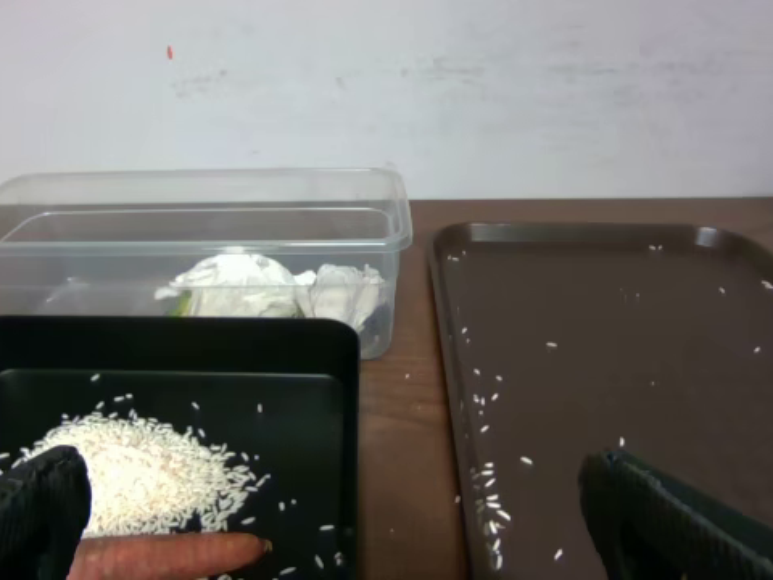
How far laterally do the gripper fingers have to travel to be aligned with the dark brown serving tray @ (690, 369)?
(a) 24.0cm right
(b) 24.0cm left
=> a
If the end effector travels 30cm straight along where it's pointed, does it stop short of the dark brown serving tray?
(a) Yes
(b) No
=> b
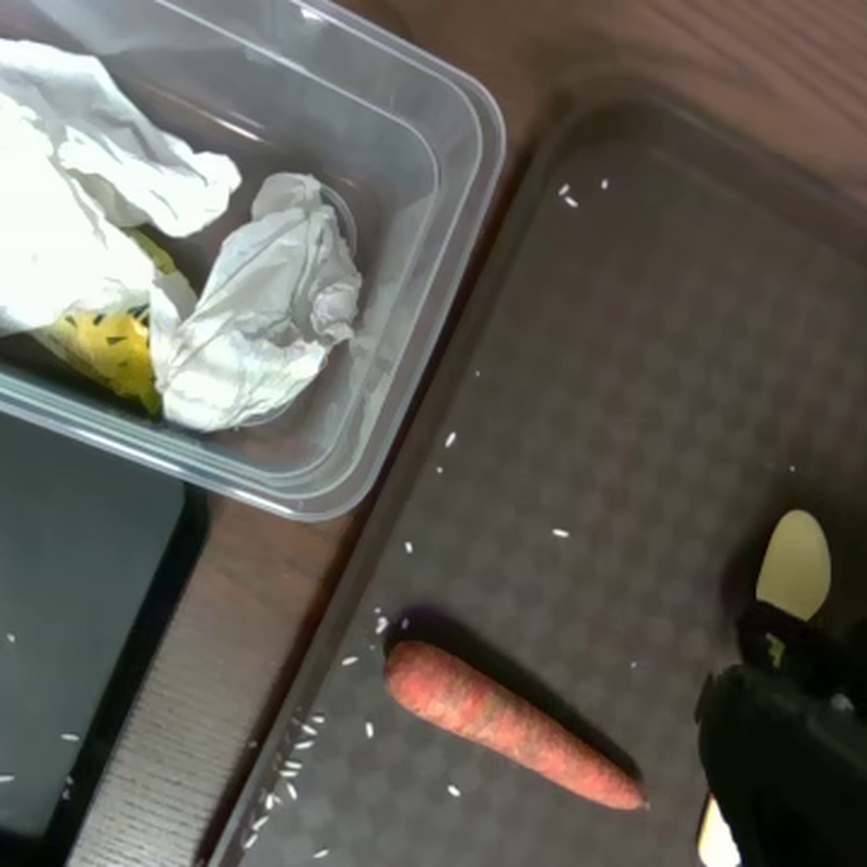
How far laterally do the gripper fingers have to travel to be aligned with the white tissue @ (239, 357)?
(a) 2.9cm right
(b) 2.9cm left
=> b
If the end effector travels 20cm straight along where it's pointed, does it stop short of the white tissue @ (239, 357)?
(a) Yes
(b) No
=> b
